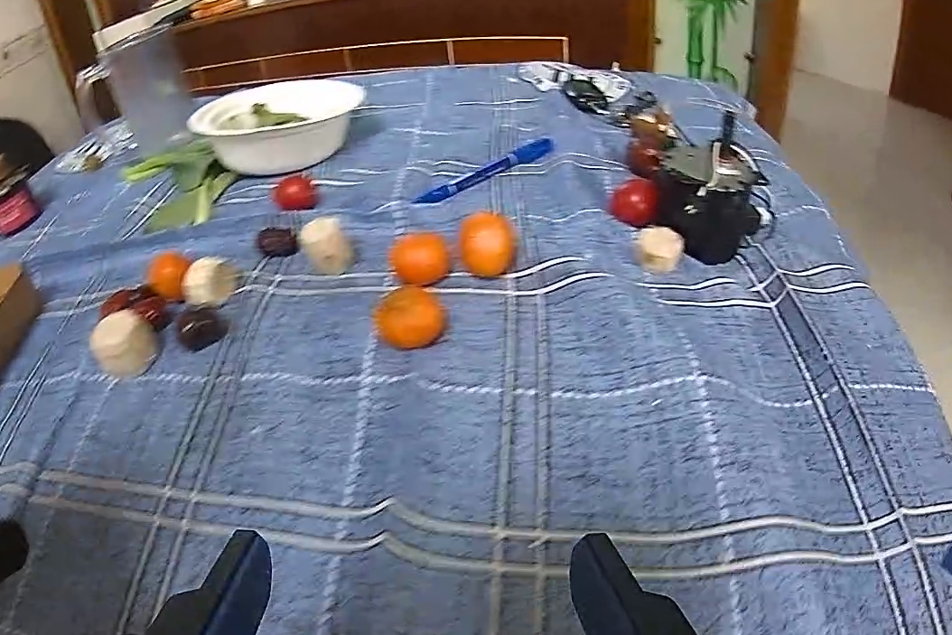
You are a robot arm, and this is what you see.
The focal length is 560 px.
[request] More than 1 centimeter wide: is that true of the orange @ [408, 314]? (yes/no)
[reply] Yes.
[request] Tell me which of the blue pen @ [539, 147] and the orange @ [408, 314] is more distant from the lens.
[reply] The farther one is the blue pen.
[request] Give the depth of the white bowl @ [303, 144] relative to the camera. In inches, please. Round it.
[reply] Maybe 16 inches.
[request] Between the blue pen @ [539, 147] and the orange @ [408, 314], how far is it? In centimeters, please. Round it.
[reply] About 23 centimeters apart.
